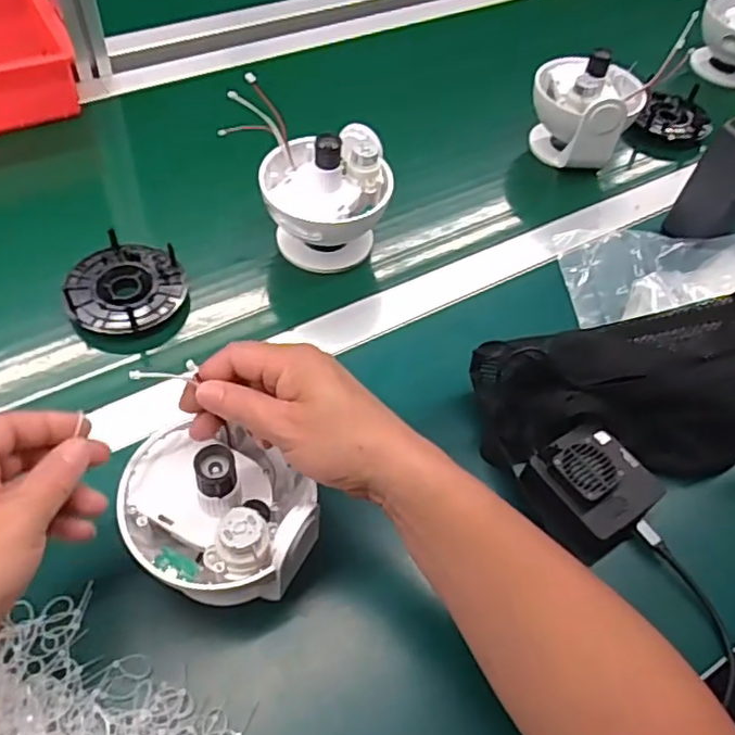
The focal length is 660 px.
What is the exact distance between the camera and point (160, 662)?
41.4cm

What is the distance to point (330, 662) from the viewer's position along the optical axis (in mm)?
427

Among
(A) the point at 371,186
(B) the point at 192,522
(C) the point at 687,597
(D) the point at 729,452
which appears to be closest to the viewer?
(B) the point at 192,522

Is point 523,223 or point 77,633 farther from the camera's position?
point 523,223

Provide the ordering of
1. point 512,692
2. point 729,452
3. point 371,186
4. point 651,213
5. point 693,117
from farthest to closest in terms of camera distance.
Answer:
1. point 693,117
2. point 651,213
3. point 371,186
4. point 729,452
5. point 512,692

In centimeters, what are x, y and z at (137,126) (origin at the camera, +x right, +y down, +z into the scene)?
(-28.7, -30.1, 82.2)

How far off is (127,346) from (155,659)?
0.26m

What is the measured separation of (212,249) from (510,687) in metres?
0.77

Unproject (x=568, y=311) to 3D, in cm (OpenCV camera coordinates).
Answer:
(18.2, -5.1, 60.1)

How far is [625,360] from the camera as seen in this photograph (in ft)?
1.67

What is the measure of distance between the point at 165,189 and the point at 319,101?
9.70 inches

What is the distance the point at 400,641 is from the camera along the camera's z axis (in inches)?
17.66

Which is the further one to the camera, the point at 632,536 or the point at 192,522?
the point at 632,536

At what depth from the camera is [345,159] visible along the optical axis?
57.9 cm

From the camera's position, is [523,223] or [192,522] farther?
[523,223]

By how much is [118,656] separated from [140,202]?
655mm

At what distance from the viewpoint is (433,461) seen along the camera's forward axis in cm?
35.7

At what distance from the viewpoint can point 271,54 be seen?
878 millimetres

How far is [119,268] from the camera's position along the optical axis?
57.8cm

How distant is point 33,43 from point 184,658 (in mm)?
720

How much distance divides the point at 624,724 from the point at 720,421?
27.2 centimetres

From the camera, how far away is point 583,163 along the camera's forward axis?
702mm

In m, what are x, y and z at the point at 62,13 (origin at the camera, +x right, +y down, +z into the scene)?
(-0.324, -0.376, 0.700)
